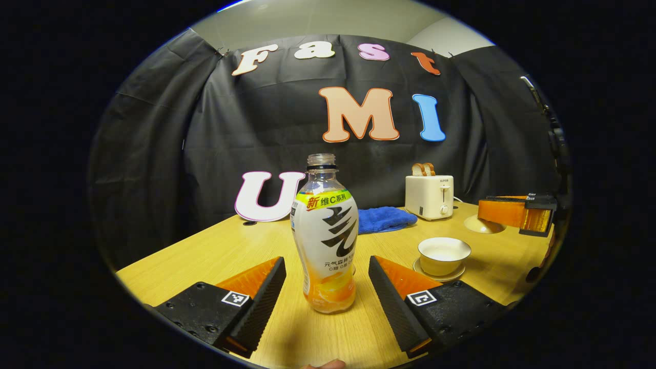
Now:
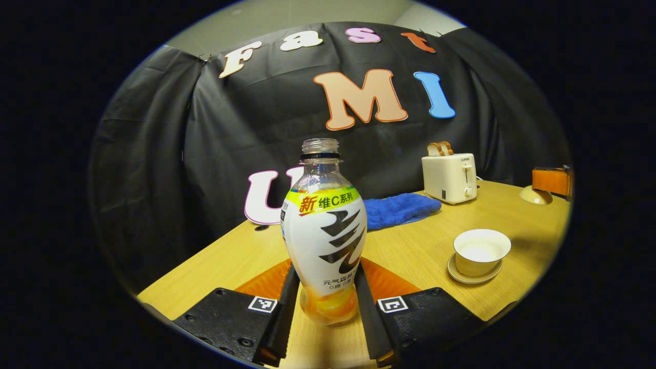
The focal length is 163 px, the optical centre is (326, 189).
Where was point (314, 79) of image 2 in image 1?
[319, 91]
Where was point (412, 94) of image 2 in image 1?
[407, 115]
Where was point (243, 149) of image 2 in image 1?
[242, 148]
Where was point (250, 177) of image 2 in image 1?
[244, 175]
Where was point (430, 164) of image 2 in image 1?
[412, 182]
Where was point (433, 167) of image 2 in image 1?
[414, 185]
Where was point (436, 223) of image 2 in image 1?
[411, 234]
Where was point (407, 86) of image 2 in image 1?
[404, 107]
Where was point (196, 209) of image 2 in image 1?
[187, 199]
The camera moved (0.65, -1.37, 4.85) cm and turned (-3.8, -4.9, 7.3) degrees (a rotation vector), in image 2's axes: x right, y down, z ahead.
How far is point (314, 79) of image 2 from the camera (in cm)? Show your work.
Same point in image 1: (319, 91)
Lens distortion: too large to triangulate
Depth ≈ 56.7 cm
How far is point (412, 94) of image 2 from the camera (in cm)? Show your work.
Same point in image 1: (407, 115)
Lens distortion: too large to triangulate
Depth ≈ 56.3 cm
